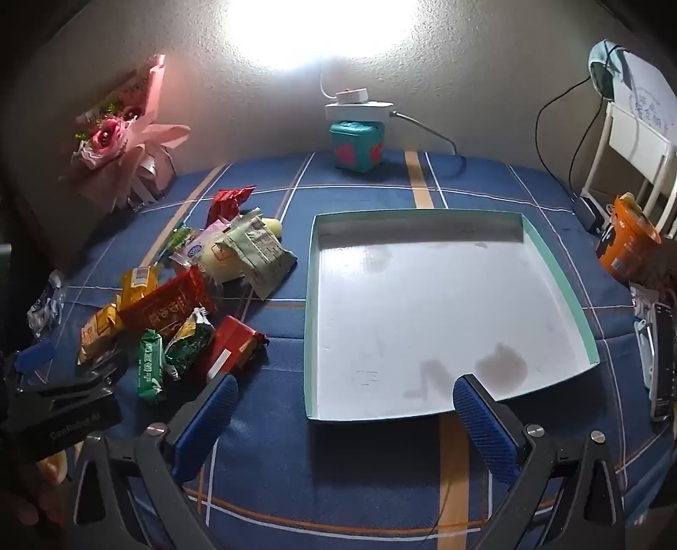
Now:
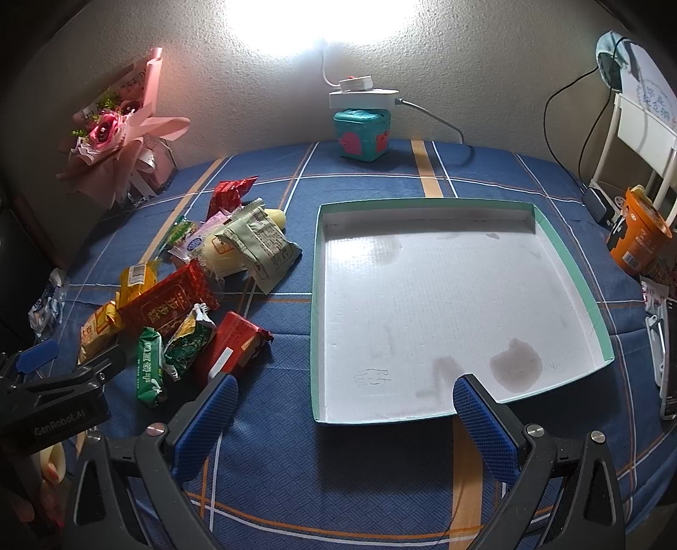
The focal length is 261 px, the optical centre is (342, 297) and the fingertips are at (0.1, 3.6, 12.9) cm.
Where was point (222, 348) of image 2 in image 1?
[221, 349]
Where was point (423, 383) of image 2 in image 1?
[411, 384]
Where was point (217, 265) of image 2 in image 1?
[216, 271]
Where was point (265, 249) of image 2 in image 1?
[262, 257]
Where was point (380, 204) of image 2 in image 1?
[372, 215]
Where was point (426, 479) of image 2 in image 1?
[414, 475]
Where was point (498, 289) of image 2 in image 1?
[485, 296]
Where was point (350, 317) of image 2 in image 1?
[342, 321]
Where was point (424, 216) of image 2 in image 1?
[415, 227]
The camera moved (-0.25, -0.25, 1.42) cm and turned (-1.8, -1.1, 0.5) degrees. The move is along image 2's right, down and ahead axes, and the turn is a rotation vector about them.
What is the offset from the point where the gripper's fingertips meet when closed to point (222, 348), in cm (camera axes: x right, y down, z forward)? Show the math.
In image 1: (221, 349)
Lens distortion: small
Corrected for the turn = (221, 349) rotated by (1.8, 1.1, -0.5) degrees = (228, 341)
Disparity in y = 341 − 348 = -7 px, too small to triangulate
Depth ≈ 20.7 cm
Right of the camera ≈ -10.5 cm
Down from the camera ≈ 4.4 cm
Offset = (right, down, depth) − fingertips = (-10.5, 4.4, 20.7) − (0.1, 3.6, 12.9) = (-10.6, 0.8, 7.8) cm
Between the fingers? no
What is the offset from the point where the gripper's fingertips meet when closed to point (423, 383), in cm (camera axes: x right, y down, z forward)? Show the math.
In image 1: (411, 384)
Lens distortion: small
Corrected for the turn = (411, 384) rotated by (1.8, 1.1, -0.5) degrees = (416, 375)
Disparity in y = 375 − 383 = -8 px, too small to triangulate
Depth ≈ 19.7 cm
Right of the camera ≈ 6.6 cm
Down from the camera ≈ 7.0 cm
Offset = (right, down, depth) − fingertips = (6.6, 7.0, 19.7) − (0.1, 3.6, 12.9) = (6.5, 3.4, 6.8) cm
Between the fingers? no
